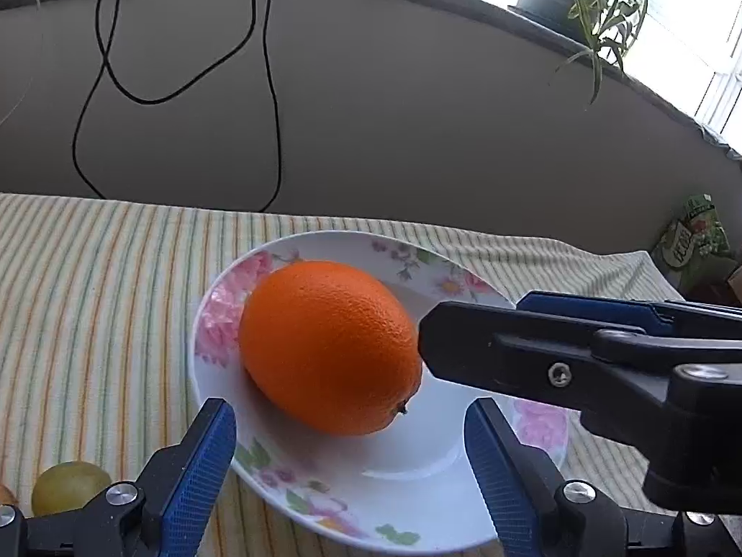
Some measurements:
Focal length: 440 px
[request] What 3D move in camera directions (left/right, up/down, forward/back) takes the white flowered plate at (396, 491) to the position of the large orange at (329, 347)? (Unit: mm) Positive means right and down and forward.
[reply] [-26, -61, -14]
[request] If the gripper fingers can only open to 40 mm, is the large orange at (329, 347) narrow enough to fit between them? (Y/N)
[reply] N
